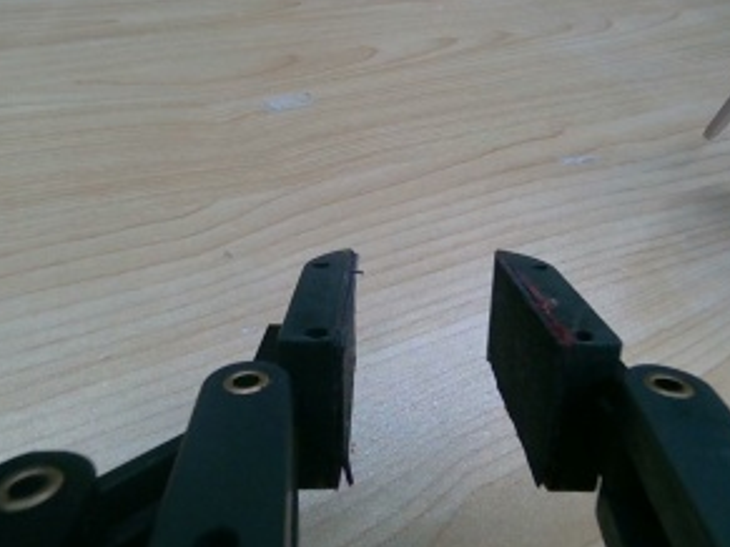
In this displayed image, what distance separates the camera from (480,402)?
14.6cm

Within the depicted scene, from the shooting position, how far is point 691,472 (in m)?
0.05

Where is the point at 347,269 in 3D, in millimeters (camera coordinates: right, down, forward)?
(-3, -1, 97)

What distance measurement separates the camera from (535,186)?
21.2cm

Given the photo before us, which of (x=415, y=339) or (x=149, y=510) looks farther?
(x=415, y=339)

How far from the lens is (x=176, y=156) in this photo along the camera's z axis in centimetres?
20.3

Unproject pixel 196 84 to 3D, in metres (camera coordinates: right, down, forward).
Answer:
(-0.074, -0.083, 0.238)

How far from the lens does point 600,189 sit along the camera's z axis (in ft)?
0.71

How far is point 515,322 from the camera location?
89 mm

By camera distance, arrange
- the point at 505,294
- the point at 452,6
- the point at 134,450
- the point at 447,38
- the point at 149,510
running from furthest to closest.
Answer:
the point at 452,6 → the point at 447,38 → the point at 134,450 → the point at 505,294 → the point at 149,510

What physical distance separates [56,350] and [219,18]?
0.683 ft

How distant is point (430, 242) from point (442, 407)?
0.06 metres

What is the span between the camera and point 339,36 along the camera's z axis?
283 millimetres

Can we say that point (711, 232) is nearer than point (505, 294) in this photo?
No

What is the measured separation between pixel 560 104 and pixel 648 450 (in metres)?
0.23

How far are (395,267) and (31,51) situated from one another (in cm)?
19.9

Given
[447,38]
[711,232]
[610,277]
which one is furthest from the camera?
[447,38]

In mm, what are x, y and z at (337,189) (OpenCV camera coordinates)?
(-10, -31, 200)

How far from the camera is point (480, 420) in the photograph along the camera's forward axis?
0.14 meters

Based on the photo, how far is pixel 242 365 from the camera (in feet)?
0.24

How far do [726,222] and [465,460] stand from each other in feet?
0.50

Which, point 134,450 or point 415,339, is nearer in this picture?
point 134,450

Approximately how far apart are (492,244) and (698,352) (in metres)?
0.07
